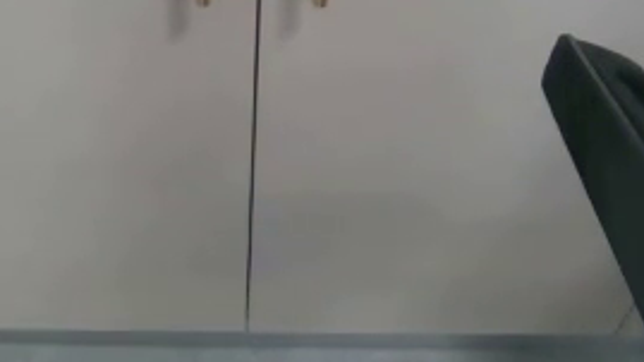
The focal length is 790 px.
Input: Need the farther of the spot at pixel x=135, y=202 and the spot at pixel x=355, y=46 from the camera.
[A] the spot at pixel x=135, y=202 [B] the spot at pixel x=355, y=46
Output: [A]
